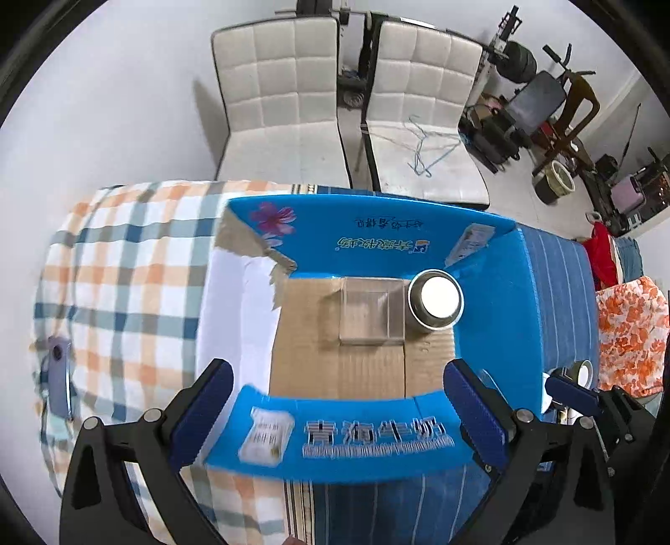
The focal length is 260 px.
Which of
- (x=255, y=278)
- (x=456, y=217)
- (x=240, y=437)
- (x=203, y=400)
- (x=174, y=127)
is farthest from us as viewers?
(x=174, y=127)

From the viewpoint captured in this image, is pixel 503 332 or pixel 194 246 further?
pixel 194 246

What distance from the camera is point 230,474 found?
0.249 meters

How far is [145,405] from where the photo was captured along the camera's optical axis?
26.2 centimetres

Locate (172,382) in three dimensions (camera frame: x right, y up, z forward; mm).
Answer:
(-219, -131, 277)

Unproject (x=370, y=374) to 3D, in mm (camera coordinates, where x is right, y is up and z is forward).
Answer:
(41, -107, 295)

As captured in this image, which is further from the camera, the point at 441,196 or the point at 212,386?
the point at 441,196

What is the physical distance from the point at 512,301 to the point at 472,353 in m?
0.083

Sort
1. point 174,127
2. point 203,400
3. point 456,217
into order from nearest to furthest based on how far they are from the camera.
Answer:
1. point 203,400
2. point 456,217
3. point 174,127

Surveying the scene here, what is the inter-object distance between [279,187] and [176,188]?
0.607 feet

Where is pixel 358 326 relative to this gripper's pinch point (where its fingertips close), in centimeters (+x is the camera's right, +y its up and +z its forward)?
(2.7, -1.6, 17.9)

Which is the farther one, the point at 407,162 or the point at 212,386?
the point at 407,162

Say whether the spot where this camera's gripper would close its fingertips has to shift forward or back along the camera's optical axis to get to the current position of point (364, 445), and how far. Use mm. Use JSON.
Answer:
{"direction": "forward", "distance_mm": 81}

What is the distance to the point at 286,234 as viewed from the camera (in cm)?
26.5

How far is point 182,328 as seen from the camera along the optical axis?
29.8cm

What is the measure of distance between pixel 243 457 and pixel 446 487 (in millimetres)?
284

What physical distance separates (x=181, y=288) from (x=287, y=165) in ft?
1.896

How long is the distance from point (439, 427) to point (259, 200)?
0.297 metres

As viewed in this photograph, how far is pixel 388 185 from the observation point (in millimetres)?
712

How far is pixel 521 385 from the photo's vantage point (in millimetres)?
215

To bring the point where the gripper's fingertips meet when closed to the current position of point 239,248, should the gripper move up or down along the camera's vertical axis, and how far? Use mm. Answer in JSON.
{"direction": "up", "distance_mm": 72}

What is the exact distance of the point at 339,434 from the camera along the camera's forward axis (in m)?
0.227

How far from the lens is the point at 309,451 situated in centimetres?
20.2

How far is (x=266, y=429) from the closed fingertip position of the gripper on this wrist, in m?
0.162

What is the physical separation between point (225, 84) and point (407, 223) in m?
0.816

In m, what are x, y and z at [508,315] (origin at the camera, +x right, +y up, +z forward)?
(0.199, -0.035, 0.246)

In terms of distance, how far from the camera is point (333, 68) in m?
0.607
